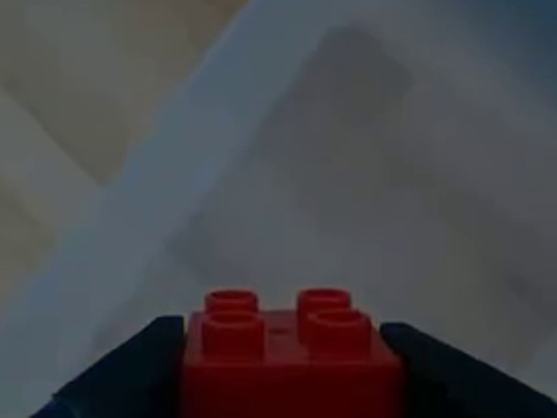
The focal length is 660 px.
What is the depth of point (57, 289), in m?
0.213
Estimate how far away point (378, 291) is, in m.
0.201
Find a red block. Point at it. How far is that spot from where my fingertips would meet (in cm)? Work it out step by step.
Where the fingertips would meet: pixel (290, 342), depth ~ 10.9 cm
Red block: pixel (289, 378), depth ~ 8.7 cm
Forward = object depth - fingertip depth = 8.7 - 10.9 = -2.2 cm
Right of the fingertips ~ -0.2 cm
Down from the fingertips ~ 0.1 cm
Total distance = sqrt(forward**2 + right**2 + down**2) = sqrt((-2.2)**2 + (-0.2)**2 + 0.1**2) = 2.2 cm
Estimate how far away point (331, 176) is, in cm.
20.5
